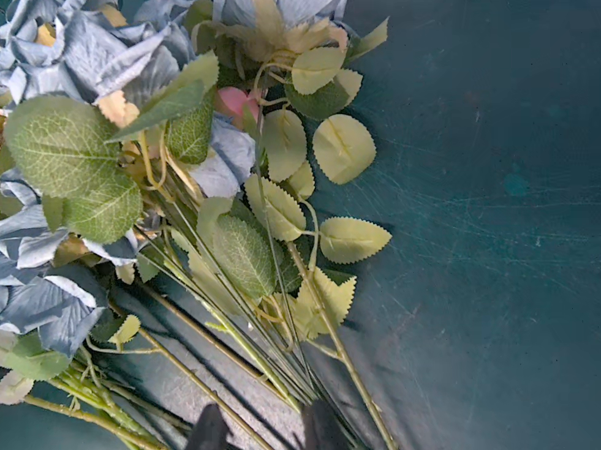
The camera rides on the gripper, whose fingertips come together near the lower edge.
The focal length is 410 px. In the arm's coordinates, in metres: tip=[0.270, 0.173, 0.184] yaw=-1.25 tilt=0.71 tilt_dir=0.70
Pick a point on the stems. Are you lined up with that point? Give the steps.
Stems: pixel (305, 374)
Going straight down, the gripper lands at: (336, 344)
Gap right in the picture ≈ -0.020 m
Gap up in the picture ≈ -0.019 m
Picture right, in the arm's axes = (cos(yaw), sin(yaw)) = (cos(-1.25), sin(-1.25)) = (0.315, -0.949)
Picture up, in the arm's axes = (-sin(yaw), cos(yaw)) = (0.949, 0.315)
Move = gap right · picture right + gap up · picture up = -0.020 · (0.315, -0.949) + (-0.019) · (0.949, 0.315) = (-0.024, 0.013) m
New position = tip + move = (0.270, 0.173) + (-0.024, 0.013) = (0.246, 0.186) m
Distance to move = √((-0.024)² + 0.013²) = 0.027 m
Lined up (within 0.02 m)? 0.027 ≥ 0.02, so no
